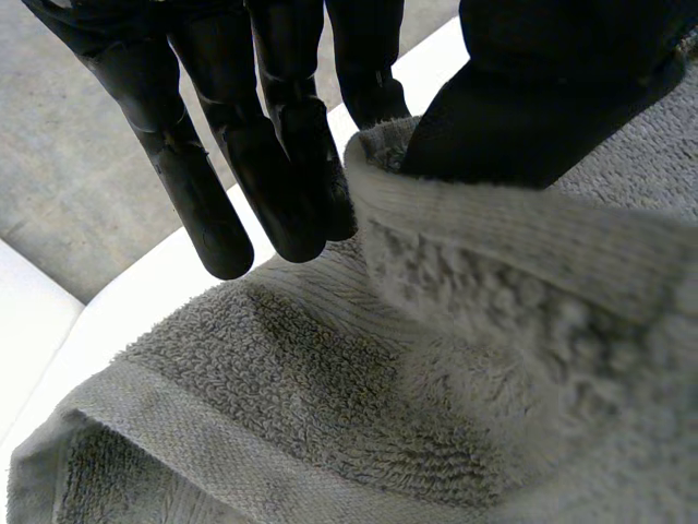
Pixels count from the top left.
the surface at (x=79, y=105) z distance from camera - 55.6 centimetres
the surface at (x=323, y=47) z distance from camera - 60.2 centimetres
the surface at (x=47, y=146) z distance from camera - 56.4 centimetres
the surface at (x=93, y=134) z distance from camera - 57.3 centimetres
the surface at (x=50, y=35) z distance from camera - 52.2 centimetres
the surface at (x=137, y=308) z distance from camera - 47.3 centimetres
